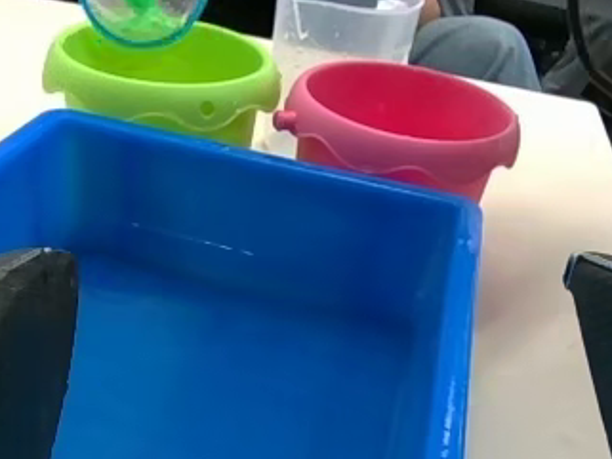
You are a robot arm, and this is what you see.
[INFO] the point at (258, 191) camera range (cm): 32.9
[INFO] nearest pick (the point at (166, 221), the point at (161, 427)): point at (161, 427)
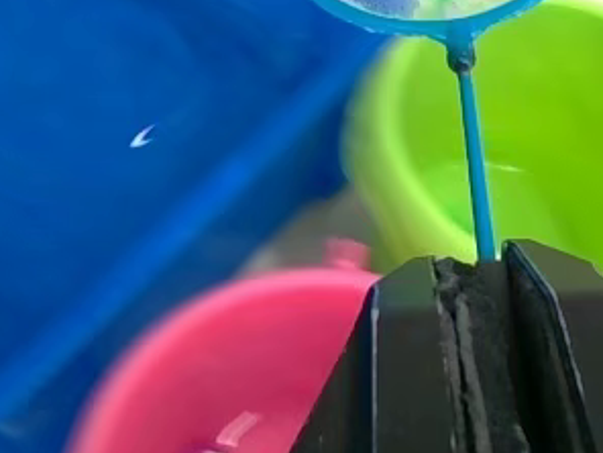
[INFO] the point at (487, 366) camera range (cm): 7.0
[INFO] nearest pick (the point at (357, 84), the point at (210, 329)): point at (210, 329)
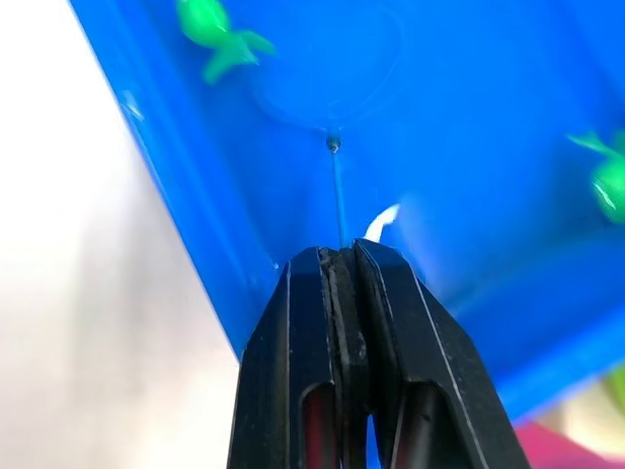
[INFO] the green fish near (214, 29) camera range (cm): 12.9
[INFO] nearest pick (the point at (228, 45), the point at (343, 344)): point at (343, 344)
